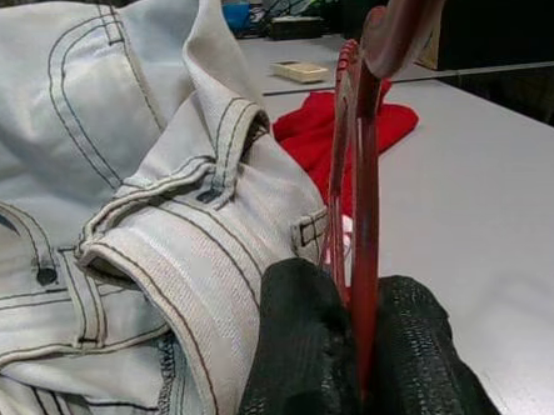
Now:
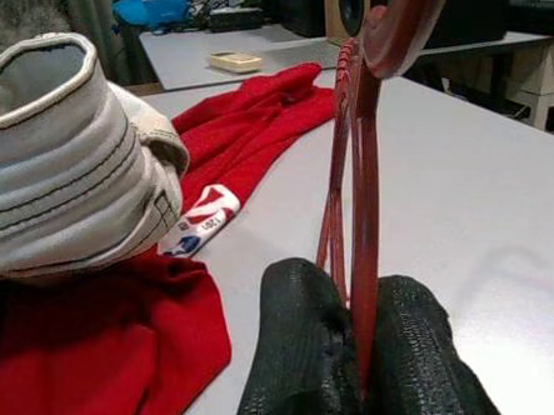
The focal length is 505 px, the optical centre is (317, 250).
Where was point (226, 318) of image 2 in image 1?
hidden
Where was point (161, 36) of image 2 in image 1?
hidden
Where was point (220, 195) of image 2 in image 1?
hidden
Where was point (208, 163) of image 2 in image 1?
hidden
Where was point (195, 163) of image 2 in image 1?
hidden
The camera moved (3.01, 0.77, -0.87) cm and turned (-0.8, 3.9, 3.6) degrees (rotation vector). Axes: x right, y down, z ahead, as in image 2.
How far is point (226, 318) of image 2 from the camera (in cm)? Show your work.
Match in image 1: hidden, so can't triangulate
Estimated depth ≈ 26.2 cm
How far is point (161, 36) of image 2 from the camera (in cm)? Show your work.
Match in image 1: hidden, so can't triangulate
Estimated depth ≈ 114.8 cm
